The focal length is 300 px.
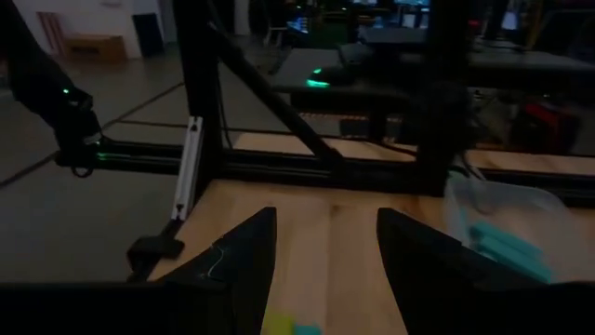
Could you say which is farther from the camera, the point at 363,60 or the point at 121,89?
the point at 121,89

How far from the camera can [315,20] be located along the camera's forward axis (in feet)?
10.449

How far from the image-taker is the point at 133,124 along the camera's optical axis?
2692 mm

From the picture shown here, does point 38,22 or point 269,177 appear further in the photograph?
point 38,22

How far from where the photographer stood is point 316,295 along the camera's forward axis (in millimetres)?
315

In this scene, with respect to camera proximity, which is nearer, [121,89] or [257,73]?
[257,73]

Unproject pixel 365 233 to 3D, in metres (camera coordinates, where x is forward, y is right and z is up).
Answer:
(0.399, 0.087, -0.086)

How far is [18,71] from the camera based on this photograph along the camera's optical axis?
1.391ft

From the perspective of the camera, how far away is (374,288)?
32.5 cm

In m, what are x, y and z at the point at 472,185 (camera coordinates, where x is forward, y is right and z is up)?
(0.401, 0.231, -0.023)

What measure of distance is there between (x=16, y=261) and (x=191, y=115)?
5.239 ft

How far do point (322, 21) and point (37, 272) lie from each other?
3.065 meters

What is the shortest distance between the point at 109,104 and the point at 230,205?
3.264 m

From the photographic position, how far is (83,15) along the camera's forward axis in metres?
4.215

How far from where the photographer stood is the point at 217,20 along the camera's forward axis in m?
0.398

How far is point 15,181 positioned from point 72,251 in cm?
94.6

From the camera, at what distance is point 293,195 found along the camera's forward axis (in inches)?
18.37
